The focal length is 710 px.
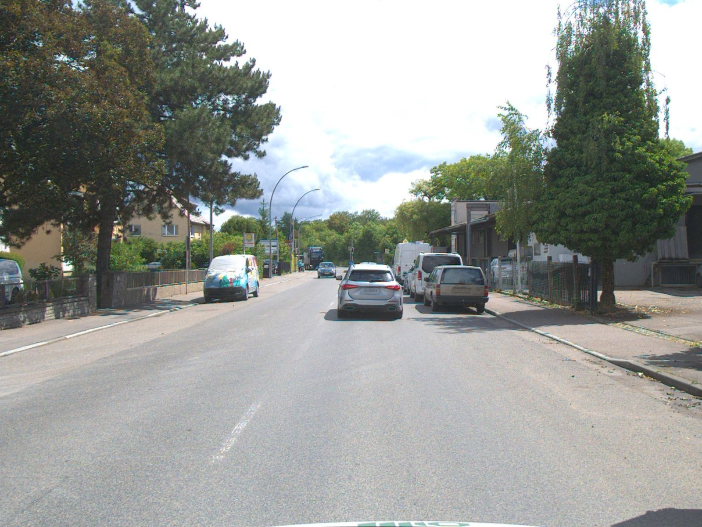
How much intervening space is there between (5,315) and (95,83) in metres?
5.73

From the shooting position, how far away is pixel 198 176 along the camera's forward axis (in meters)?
27.2

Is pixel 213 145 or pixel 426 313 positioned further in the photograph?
pixel 213 145

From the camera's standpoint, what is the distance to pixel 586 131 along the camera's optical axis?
19.7 metres

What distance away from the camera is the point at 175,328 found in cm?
1746

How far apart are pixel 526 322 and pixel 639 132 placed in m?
6.03

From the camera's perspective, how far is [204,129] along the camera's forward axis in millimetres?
23695

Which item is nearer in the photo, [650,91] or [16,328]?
[16,328]

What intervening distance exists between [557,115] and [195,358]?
13.5 m

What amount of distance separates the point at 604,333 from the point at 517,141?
7489 millimetres

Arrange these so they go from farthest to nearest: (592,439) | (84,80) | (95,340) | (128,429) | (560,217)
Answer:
(560,217) > (84,80) > (95,340) > (128,429) > (592,439)

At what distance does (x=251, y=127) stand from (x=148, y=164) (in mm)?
3933

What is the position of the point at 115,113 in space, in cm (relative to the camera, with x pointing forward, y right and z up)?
(1800, -591, 360)

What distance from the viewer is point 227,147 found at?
25731mm

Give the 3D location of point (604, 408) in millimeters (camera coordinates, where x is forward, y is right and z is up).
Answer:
(7541, 2727, -1488)

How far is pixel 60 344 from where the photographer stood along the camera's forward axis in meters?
14.7

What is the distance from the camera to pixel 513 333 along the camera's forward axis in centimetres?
1583

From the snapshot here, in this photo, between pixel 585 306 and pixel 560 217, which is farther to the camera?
pixel 585 306

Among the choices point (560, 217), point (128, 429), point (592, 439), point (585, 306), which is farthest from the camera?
point (585, 306)

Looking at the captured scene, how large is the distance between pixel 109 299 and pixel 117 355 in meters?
12.9

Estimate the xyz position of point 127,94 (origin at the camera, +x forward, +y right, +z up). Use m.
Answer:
(18.40, -5.73, 4.13)

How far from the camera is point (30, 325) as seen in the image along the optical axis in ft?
60.5

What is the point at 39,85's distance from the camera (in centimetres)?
1806
